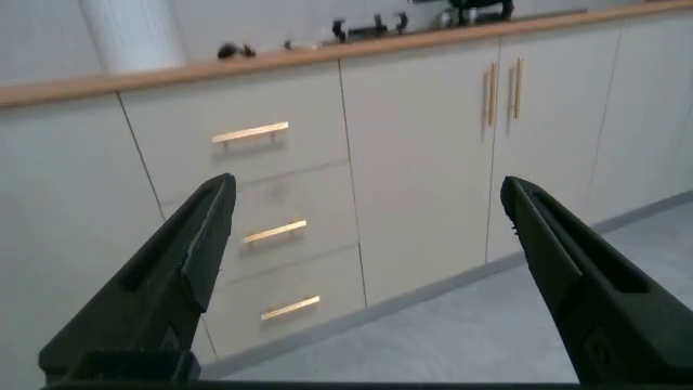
[INFO] deeper object, the drawers seen at 255,185 vs the spot at 627,281: drawers seen at 255,185
[INFO] the spot at 356,223-to-spot at 652,115 depth gap (centimetres): 31
[INFO] the spot at 564,277 ↔ the drawers seen at 255,185 distance (centimetres): 73
[INFO] the spot at 458,154 camera depth (centimetres): 95
[INFO] distance from camera to the spot at 303,183 (centimetres): 81
[INFO] the spot at 564,277 depth estimate (centimetres): 9
[INFO] straight-line distance the spot at 627,281 to the spot at 458,154 (centimetres): 92
[INFO] the spot at 656,23 depth value (centimetres): 105
